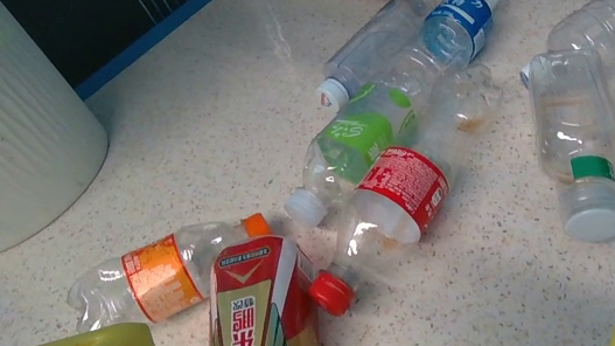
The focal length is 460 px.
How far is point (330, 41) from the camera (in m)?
0.591
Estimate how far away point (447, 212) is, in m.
0.377
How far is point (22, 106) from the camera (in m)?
0.439
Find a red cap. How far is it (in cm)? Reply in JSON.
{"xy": [330, 292], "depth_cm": 30.7}
